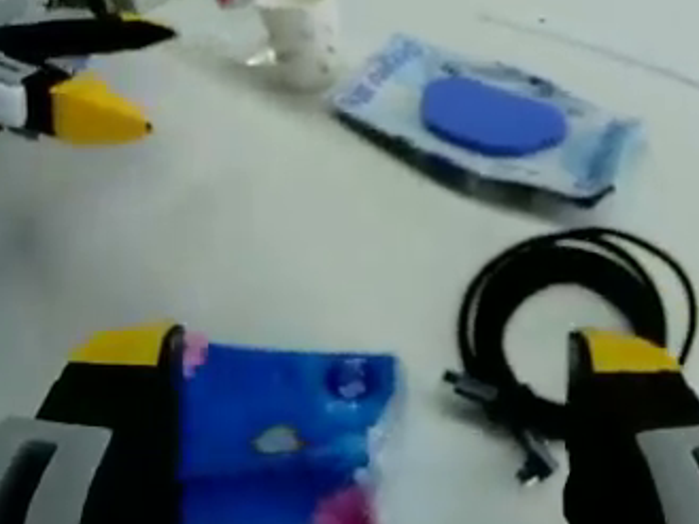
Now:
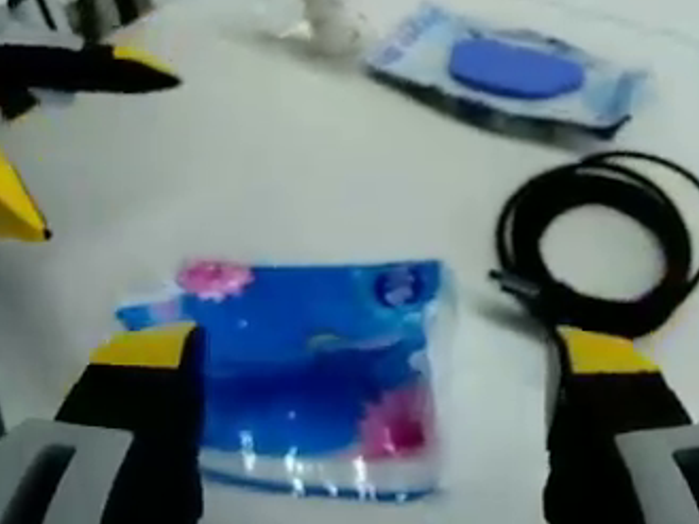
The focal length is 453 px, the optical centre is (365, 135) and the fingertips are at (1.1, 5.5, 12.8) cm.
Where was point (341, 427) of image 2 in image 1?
[292, 521]
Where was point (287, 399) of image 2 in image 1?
[241, 490]
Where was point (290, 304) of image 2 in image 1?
[244, 389]
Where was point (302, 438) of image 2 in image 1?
out of view
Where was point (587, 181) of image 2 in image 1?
[561, 255]
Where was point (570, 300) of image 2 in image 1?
[531, 403]
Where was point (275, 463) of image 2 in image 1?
out of view
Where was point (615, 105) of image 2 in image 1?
[597, 165]
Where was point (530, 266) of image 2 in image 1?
[490, 363]
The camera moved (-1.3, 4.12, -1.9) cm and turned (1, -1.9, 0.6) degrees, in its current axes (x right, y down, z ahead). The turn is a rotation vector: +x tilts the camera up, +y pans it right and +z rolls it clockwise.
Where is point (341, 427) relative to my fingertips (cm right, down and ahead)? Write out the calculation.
Match in image 1: (292, 521)
Lens distortion: too large to triangulate
Depth ≈ 14.2 cm
Right of the camera ≈ -0.9 cm
Down from the camera ≈ 10.9 cm
From the fingertips = (right, down, depth) - fingertips = (-0.9, 10.9, 14.2) - (1.1, 5.5, 12.8) = (-2.0, 5.4, 1.4) cm
If I closed now, would that point be between the fingertips? no
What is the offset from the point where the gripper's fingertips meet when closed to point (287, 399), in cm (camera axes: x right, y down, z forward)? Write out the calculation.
Match in image 1: (241, 490)
Lens distortion: too large to triangulate
Depth ≈ 14.9 cm
Right of the camera ≈ -2.9 cm
Down from the camera ≈ 10.1 cm
From the fingertips = (right, down, depth) - fingertips = (-2.9, 10.1, 14.9) - (1.1, 5.5, 12.8) = (-4.0, 4.6, 2.1) cm
If I closed now, would that point be between the fingertips? no
